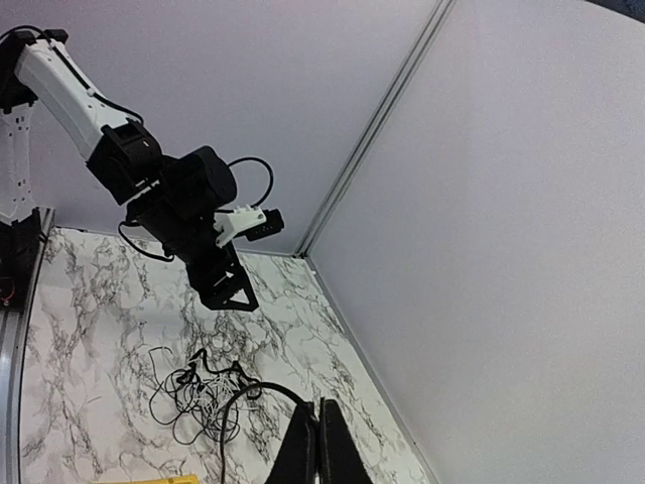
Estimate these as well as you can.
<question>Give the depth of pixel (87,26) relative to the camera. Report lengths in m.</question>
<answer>0.479</answer>
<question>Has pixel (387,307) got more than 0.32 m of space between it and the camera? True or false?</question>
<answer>True</answer>
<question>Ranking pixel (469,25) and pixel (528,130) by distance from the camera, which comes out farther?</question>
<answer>pixel (469,25)</answer>
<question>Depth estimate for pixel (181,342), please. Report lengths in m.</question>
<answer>0.601</answer>
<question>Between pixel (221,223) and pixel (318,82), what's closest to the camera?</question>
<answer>pixel (221,223)</answer>
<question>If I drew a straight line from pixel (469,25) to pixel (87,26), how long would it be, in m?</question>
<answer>0.843</answer>
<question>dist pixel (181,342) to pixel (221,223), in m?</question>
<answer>0.300</answer>
